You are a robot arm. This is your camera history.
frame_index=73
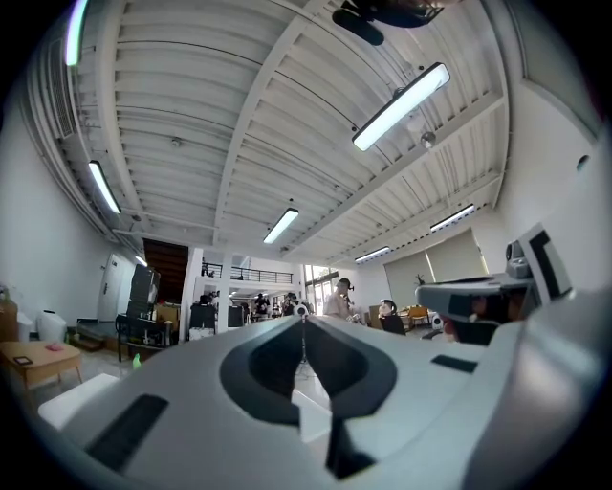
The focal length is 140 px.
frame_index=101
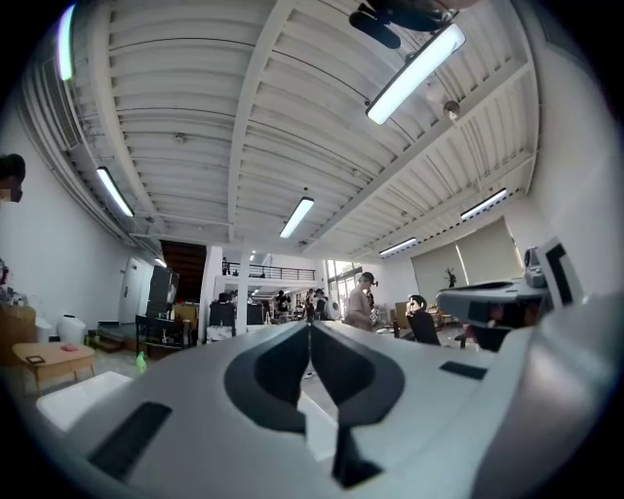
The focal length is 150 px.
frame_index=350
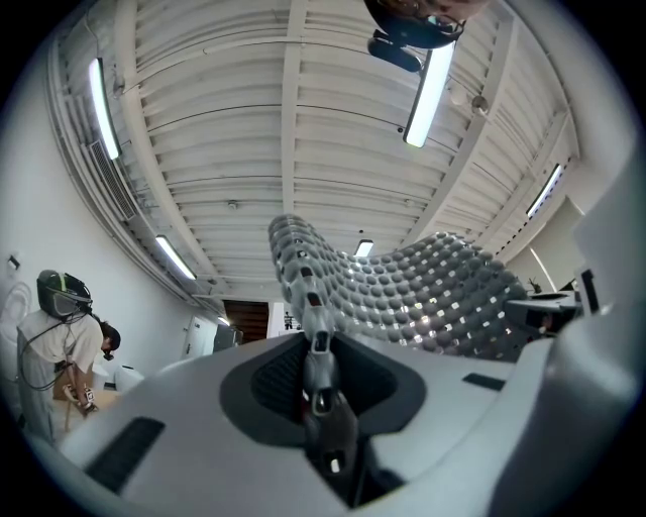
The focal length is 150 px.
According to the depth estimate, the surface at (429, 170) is 1.45 metres from the camera.
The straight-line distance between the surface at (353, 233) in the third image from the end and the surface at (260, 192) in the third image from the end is 2.48 metres.
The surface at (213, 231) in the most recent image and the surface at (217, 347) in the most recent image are 2.67 metres apart.
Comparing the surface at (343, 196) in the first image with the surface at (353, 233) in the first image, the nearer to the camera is the surface at (343, 196) in the first image.
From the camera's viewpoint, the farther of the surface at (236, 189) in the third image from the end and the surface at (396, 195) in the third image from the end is the surface at (396, 195) in the third image from the end.
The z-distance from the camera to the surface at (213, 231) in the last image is 2.06 metres.
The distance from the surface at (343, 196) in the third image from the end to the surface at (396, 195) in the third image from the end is 1.04 metres.
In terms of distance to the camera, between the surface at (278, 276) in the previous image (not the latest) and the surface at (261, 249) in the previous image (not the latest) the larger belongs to the surface at (278, 276) in the previous image (not the latest).
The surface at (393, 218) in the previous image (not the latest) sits 3.06 metres from the camera.
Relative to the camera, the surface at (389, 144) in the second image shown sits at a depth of 1.47 metres.
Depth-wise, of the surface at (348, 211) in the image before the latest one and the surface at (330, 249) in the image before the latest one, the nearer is the surface at (348, 211) in the image before the latest one.
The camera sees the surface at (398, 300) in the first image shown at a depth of 4.52 metres.
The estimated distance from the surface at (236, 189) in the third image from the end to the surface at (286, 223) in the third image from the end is 0.95 metres.
